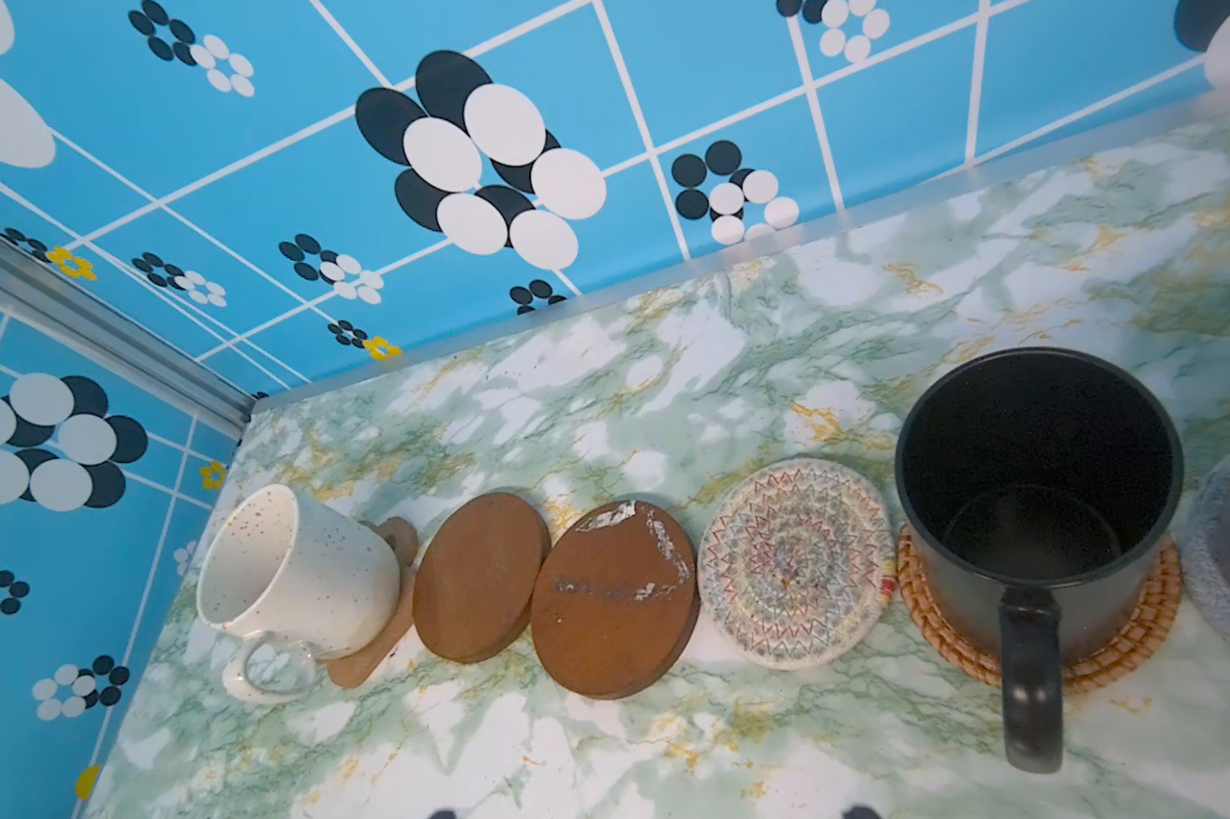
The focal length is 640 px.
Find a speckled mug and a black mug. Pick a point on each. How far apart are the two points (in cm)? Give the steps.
Speckled mug: pixel (296, 569), depth ≈ 38.5 cm
Black mug: pixel (1037, 494), depth ≈ 28.5 cm
Offset across the image ≈ 38.4 cm
Depth offset = 38.5 - 28.5 = 10.0 cm
Total distance = √(offset across the image² + depth offset²) = √(38.4² + 10.0²) = 39.7 cm
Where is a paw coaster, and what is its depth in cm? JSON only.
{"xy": [373, 657], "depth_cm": 44.9}
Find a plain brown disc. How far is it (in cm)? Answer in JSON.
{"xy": [477, 578], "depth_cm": 42.5}
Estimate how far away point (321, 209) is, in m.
0.521
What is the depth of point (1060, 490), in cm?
28.1
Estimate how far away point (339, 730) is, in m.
0.442
